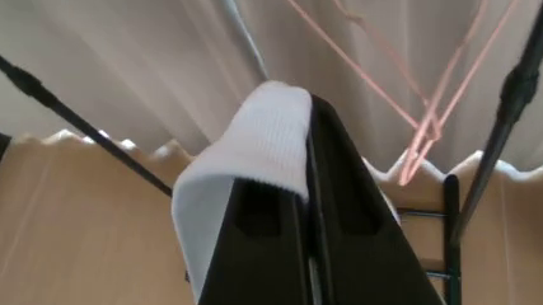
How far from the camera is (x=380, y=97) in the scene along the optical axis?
931 millimetres

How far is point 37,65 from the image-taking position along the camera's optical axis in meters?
1.00

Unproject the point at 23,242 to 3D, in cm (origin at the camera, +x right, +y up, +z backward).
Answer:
(-95.2, -34.4, -158.2)

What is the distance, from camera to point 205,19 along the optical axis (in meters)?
0.73

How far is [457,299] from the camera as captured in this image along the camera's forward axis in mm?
1112

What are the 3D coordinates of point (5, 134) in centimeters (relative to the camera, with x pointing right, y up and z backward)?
(-108.5, 7.5, -165.2)

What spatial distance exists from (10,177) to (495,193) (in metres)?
1.85

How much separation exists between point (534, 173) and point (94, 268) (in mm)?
1439

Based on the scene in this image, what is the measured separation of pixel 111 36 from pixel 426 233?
0.99 m

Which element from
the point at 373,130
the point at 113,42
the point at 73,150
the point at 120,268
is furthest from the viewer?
the point at 73,150

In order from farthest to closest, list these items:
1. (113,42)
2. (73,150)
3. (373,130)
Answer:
(73,150), (373,130), (113,42)

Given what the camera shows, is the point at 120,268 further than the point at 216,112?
Yes

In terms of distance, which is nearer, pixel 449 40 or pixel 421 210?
pixel 449 40

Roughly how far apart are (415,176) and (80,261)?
118.1 cm

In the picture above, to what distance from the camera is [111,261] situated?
1.45 m

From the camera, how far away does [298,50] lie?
0.81m

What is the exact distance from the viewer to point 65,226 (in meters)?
1.56

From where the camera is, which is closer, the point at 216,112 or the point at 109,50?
the point at 109,50

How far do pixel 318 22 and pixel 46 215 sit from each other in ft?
4.57

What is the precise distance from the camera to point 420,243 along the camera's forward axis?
120.9 cm

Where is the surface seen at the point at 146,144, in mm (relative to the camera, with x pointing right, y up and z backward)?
(-423, 29, -1398)

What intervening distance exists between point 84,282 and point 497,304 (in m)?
1.28

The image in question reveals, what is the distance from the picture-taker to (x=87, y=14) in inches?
31.02
